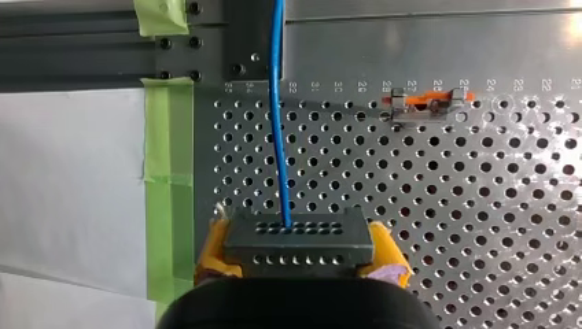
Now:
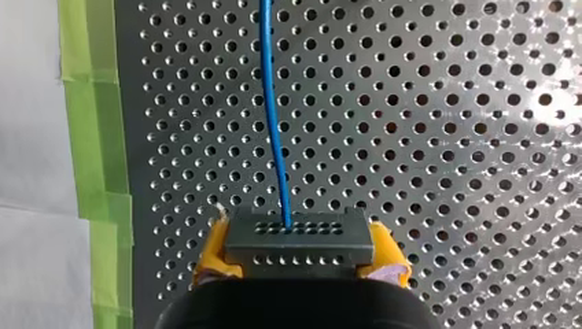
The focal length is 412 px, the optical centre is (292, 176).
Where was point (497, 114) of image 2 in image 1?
[524, 230]
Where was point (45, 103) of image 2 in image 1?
[127, 199]
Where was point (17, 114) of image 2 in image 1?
[100, 206]
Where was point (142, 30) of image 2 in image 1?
[215, 144]
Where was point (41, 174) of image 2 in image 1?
[117, 259]
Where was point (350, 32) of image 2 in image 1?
[394, 154]
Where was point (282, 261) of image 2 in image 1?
moved
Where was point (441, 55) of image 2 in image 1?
[473, 178]
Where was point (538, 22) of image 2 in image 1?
[559, 156]
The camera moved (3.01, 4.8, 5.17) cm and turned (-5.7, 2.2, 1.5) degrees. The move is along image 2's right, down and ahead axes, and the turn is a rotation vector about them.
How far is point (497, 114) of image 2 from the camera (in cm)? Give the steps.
Match in image 1: (524, 230)
Lens distortion: small
Without the rotation = (524, 230) rotated by (5.7, -2.2, -1.5) degrees = (503, 182)
Parallax in y = 182 - 114 = 68 px
Pixels from centre = 182 - 176 = 6 px
Depth = (focal length * move down - pixels from centre * move ahead) / parallax = (412 * 4.8 - 6 * 5.17) / 68 = (1977.6 - 31.02) / 68 = 1946.58 / 68 = 28.6 cm
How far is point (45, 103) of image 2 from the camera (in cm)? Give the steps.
Match in image 1: (127, 199)
Lens distortion: small
Without the rotation = (127, 199) rotated by (5.7, -2.2, -1.5) degrees = (109, 163)
Parallax in x = 109 - 45 = 64 px
Pixels from centre = 109 - 292 = -183 px
Depth = (focal length * move right - pixels from centre * move ahead) / parallax = (412 * 3.01 - (-183) * 5.17) / 64 = (1240.12 - (-946.11)) / 64 = 2186.23 / 64 = 34.2 cm
